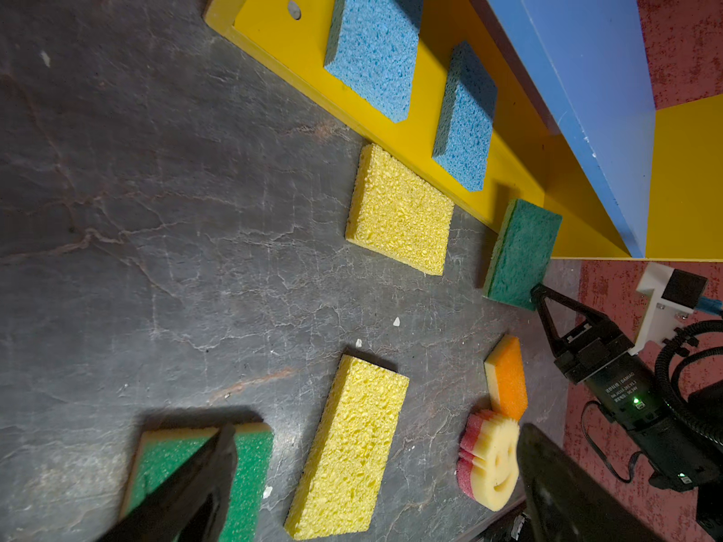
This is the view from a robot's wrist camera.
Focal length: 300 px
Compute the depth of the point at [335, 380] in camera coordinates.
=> 24.2 cm
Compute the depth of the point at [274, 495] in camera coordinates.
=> 21.8 cm
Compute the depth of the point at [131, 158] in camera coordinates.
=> 16.1 cm
